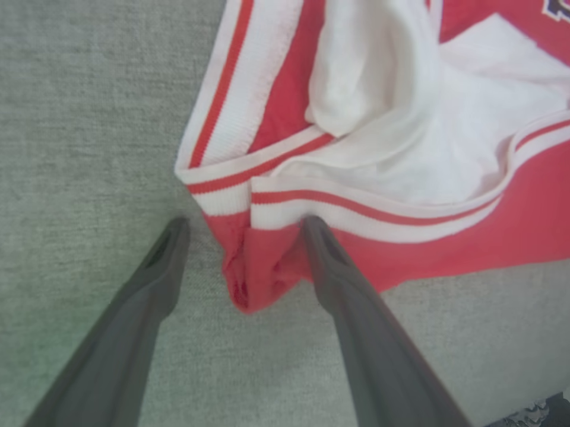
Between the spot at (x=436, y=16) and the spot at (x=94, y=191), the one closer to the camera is the spot at (x=94, y=191).
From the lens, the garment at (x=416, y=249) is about 12.0cm away.
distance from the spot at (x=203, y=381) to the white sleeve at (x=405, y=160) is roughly 10.7cm
